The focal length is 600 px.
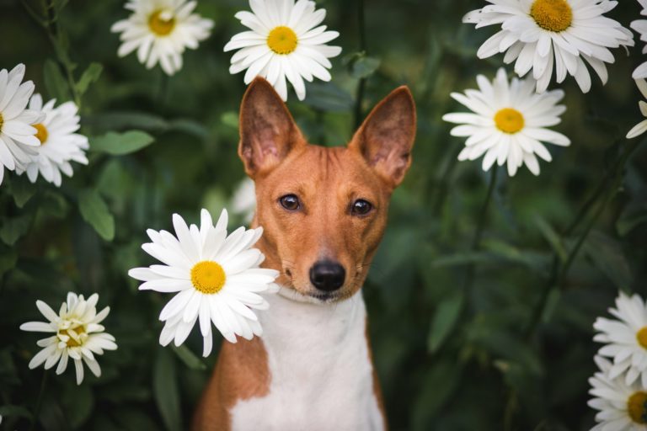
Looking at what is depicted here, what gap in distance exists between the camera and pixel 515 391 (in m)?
3.78

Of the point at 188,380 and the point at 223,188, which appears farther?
the point at 223,188

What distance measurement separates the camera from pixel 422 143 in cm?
507

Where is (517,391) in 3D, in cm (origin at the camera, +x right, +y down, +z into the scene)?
(120, 109, 372)

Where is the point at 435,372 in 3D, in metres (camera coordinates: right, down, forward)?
(0.75, 1.06, 4.08)

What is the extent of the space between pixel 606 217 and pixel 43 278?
4.76 metres

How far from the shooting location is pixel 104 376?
3.41 metres

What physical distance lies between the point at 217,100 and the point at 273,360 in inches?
134

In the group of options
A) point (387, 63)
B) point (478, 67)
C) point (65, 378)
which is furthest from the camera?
point (387, 63)

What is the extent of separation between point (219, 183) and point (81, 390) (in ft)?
8.64

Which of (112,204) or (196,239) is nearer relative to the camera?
(196,239)

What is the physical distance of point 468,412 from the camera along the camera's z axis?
4.18 m

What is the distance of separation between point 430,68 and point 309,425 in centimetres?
258

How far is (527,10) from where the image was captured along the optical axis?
2910mm

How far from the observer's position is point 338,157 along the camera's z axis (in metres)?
3.00

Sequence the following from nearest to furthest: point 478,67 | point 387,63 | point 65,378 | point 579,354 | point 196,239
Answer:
point 196,239 → point 65,378 → point 579,354 → point 478,67 → point 387,63

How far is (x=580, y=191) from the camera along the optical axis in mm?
5332

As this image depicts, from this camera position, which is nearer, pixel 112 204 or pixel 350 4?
pixel 112 204

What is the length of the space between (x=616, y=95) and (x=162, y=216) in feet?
15.1

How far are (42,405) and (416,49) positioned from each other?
5127mm

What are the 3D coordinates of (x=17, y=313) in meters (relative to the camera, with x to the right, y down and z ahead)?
(-1.65, 0.53, 3.24)

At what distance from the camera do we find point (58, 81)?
11.1 feet

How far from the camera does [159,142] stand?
5848mm
